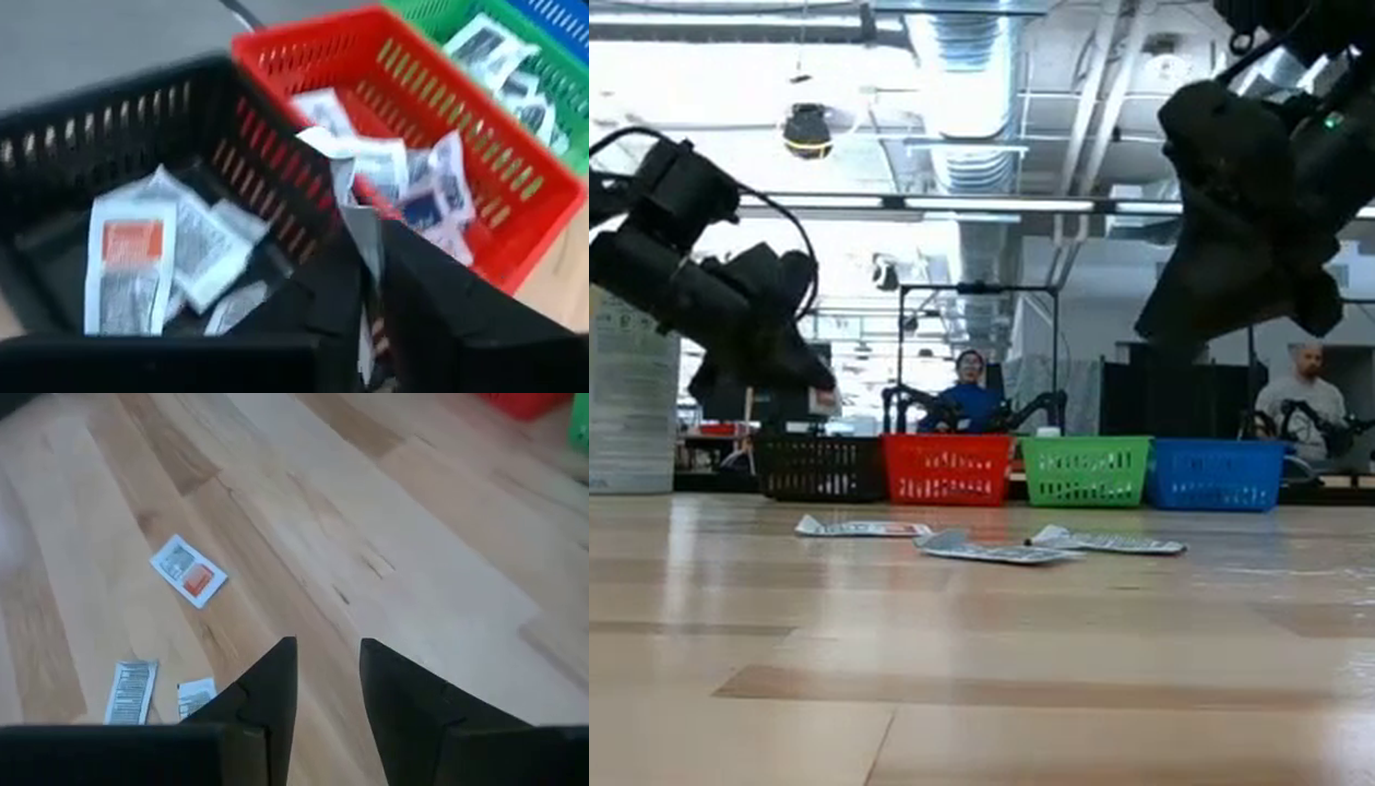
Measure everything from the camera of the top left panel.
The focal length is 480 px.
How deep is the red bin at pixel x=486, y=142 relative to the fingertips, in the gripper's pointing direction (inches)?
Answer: Roughly 5.8 inches.
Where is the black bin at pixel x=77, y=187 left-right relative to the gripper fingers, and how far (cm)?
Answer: Roughly 10.8 centimetres to the left for the black bin at pixel x=77, y=187.
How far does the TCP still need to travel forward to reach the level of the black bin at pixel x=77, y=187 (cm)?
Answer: Looks like 7.3 centimetres.
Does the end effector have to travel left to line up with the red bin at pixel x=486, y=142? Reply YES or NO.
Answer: NO
